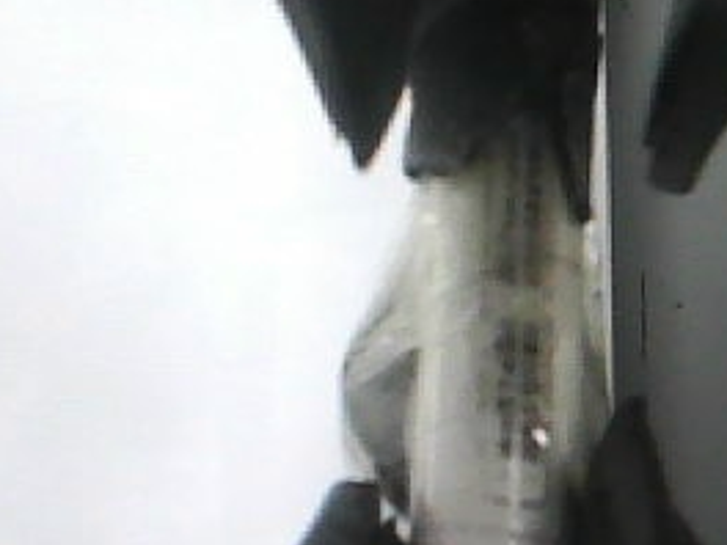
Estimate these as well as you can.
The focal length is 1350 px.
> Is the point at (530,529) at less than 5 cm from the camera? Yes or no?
no
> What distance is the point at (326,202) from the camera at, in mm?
337 mm from the camera.
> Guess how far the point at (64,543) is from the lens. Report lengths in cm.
About 30.6 cm.
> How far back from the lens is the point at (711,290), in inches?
That's 39.5 in.
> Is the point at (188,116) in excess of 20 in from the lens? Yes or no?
no
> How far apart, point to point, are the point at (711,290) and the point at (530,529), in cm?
Looks like 92.3 cm.
